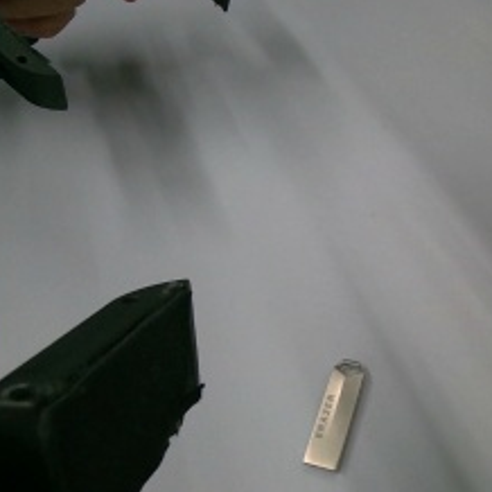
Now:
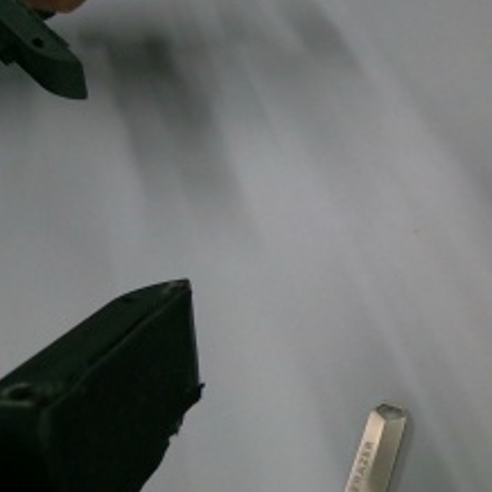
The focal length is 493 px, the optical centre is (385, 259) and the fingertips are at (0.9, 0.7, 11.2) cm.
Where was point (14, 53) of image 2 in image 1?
[1, 70]
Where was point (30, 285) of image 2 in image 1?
[24, 288]
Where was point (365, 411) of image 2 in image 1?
[328, 373]
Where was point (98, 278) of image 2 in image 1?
[88, 282]
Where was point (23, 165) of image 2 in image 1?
[13, 181]
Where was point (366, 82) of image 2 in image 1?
[327, 89]
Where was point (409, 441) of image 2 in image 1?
[368, 394]
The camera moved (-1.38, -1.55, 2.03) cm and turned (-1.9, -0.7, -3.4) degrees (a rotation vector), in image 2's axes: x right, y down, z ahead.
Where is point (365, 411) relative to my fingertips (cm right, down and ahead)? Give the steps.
In image 1: (328, 373)
Lens distortion: small
Without the rotation = (328, 373) rotated by (1.9, 0.7, 3.4) degrees = (328, 352)
Disparity in y = 352 - 411 = -59 px
Pixels from centre = 352 - 259 = 93 px
Depth = (focal length * move down - pixels from centre * move ahead) / disparity = (493 * (-1.55) - 93 * 2.03) / (-59) = (-764.15 - 188.79) / (-59) = -952.94 / (-59) = 16.2 cm
Right of the camera = (x - centre x) * depth / focal length = (365 - 385) * 16.2 / 493 = -0.7 cm
Down from the camera = (y - centre y) * depth / focal length = (411 - 259) * 16.2 / 493 = 5.0 cm
From the fingertips = (right, down, depth) - fingertips = (-0.7, 5.0, 16.2) - (0.9, 0.7, 11.2) = (-1.6, 4.3, 5.0) cm
Is that point where the fingertips would close? no
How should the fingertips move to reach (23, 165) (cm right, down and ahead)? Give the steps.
In image 1: (13, 181)
Lens distortion: small
Without the rotation = (13, 181) rotated by (1.9, 0.7, 3.4) degrees = (26, 143)
Disparity in y = 143 - 165 = -22 px
Pixels from centre = 143 - 259 = -116 px
Depth = (focal length * move down - pixels from centre * move ahead) / disparity = (493 * (-1.55) - (-116) * 2.03) / (-22) = (-764.15 - (-235.48)) / (-22) = -528.67 / (-22) = 24.0 cm
Right of the camera: about -17.8 cm
Down from the camera: about -4.6 cm
From the fingertips = (right, down, depth) - fingertips = (-17.8, -4.6, 24.0) - (0.9, 0.7, 11.2) = (-18.7, -5.3, 12.8) cm
Is that point where the fingertips would close? no
